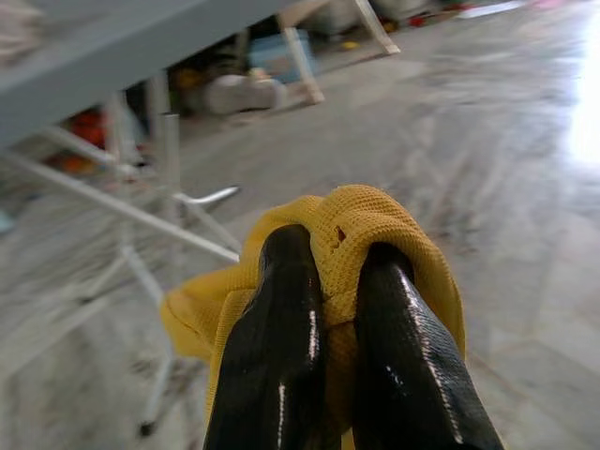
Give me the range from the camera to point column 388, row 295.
Point column 388, row 295 lies at roughly 6.2 centimeters from the camera.
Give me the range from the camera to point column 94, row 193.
Point column 94, row 193 lies at roughly 64.6 centimeters from the camera.
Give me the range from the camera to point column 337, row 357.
Point column 337, row 357 lies at roughly 6.4 centimeters from the camera.
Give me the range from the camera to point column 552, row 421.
Point column 552, row 421 lies at roughly 73.5 centimeters from the camera.
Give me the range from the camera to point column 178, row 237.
Point column 178, row 237 lies at roughly 75.8 centimeters from the camera.
